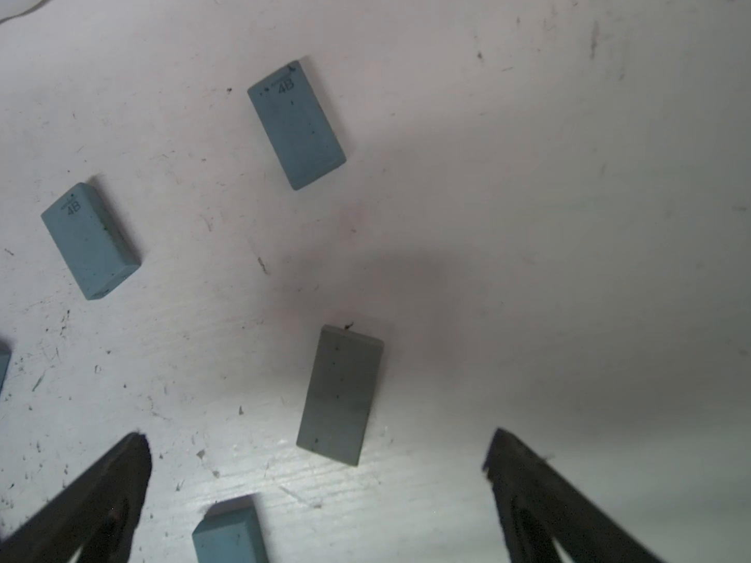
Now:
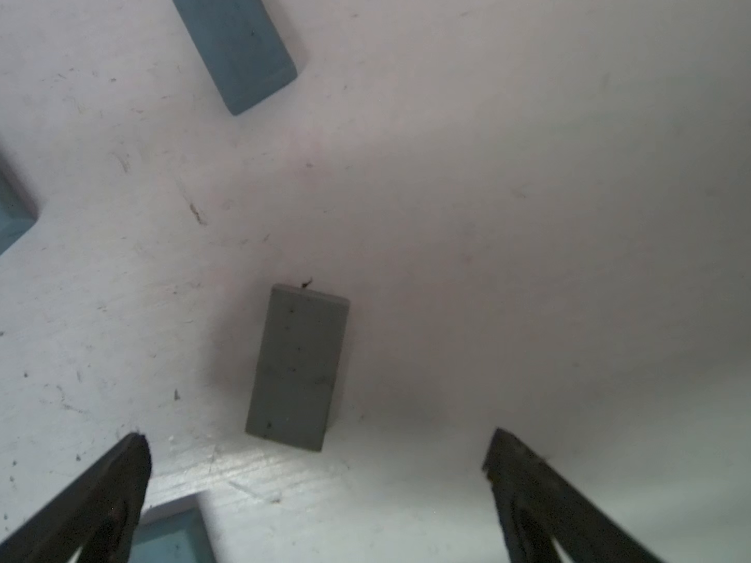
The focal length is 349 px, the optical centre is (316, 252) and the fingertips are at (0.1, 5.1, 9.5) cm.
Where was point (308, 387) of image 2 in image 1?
[349, 411]
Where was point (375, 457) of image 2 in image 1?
[402, 475]
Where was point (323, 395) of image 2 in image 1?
[361, 419]
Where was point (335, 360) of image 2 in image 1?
[371, 390]
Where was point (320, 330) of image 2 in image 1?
[359, 365]
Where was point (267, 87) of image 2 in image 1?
[322, 170]
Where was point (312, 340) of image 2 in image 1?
[353, 373]
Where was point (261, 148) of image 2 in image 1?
[316, 216]
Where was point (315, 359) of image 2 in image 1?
[355, 388]
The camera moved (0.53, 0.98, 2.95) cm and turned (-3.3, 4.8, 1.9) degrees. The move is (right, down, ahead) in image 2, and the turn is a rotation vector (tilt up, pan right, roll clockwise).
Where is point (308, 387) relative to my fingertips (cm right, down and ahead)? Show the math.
In image 1: (349, 411)
Lens distortion: small
Without the rotation = (349, 411) rotated by (3.3, -4.8, -1.9) degrees = (324, 386)
Shift in x = 324 - 308 = 16 px
Pixels from centre = 324 - 316 = 8 px
Depth = (focal length × move right - pixels from centre × move ahead) / shift = (349 × 0.53 - 8 × 2.95) / 16 = (184.97 - 23.6) / 16 = 161.37 / 16 = 10.1 cm
Right of the camera ≈ -0.2 cm
Down from the camera ≈ 3.6 cm
Offset = (right, down, depth) - fingertips = (-0.2, 3.6, 10.1) - (0.1, 5.1, 9.5) = (-0.3, -1.5, 0.6) cm
Between the fingers? maybe
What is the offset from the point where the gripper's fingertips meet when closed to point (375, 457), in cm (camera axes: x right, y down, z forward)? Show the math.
In image 1: (402, 475)
Lens distortion: small, but non-square pixels can throw off triangulation
Depth by eye ≈ 11.6 cm
Right of the camera ≈ 1.9 cm
Down from the camera ≈ 6.4 cm
Offset = (right, down, depth) - fingertips = (1.9, 6.4, 11.6) - (0.1, 5.1, 9.5) = (1.8, 1.3, 2.1) cm
Between the fingers? no
